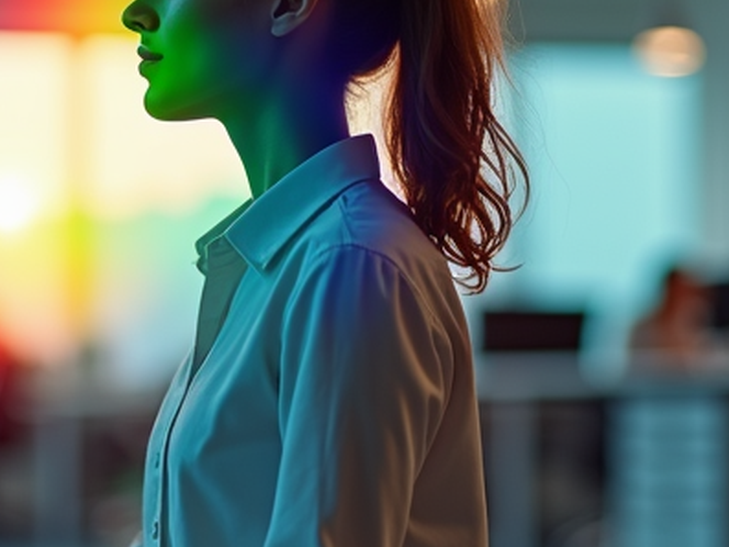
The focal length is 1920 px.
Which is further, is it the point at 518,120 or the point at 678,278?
the point at 678,278

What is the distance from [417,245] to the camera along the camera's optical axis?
1.26 metres

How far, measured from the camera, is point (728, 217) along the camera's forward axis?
11.6m

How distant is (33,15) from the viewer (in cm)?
1223

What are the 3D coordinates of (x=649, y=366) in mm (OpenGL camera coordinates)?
(1130, -370, -7706)

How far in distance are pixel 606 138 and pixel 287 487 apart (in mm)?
12190

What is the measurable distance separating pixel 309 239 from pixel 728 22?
35.4 ft

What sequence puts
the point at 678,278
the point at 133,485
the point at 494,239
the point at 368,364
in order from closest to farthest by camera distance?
1. the point at 368,364
2. the point at 494,239
3. the point at 678,278
4. the point at 133,485

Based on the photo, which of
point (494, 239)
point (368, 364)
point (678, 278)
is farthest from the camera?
point (678, 278)

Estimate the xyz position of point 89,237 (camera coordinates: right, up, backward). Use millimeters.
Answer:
(-1784, 233, -12377)

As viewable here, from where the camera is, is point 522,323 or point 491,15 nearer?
point 491,15

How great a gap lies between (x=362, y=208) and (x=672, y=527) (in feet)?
19.6

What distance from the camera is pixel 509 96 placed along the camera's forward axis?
4.85 feet

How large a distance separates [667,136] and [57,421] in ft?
16.5

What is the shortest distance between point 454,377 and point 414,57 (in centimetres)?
23

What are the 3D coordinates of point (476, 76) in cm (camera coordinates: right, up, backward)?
(8, 14, -135)

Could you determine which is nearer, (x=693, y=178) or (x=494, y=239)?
(x=494, y=239)

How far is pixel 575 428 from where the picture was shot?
8.74 m

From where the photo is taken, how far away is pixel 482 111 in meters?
1.36

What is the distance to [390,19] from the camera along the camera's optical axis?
1364mm

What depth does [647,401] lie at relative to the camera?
23.4ft

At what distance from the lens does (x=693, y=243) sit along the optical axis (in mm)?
12358

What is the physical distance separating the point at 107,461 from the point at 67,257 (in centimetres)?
199
